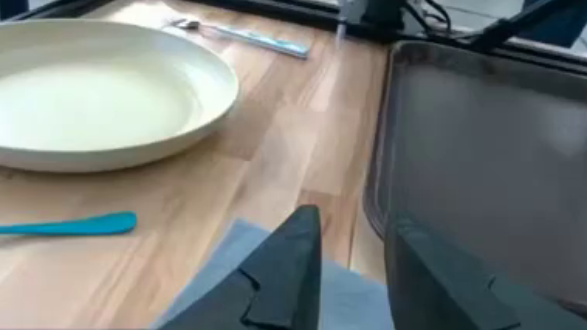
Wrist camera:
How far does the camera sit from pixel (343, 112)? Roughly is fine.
That's 49 centimetres.
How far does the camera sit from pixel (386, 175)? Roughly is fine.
That's 39 centimetres.
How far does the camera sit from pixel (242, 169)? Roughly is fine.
That's 38 centimetres.
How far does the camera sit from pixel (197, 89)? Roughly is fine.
That's 47 centimetres.
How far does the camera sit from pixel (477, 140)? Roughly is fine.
That's 47 centimetres.
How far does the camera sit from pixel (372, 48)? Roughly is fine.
That's 65 centimetres.
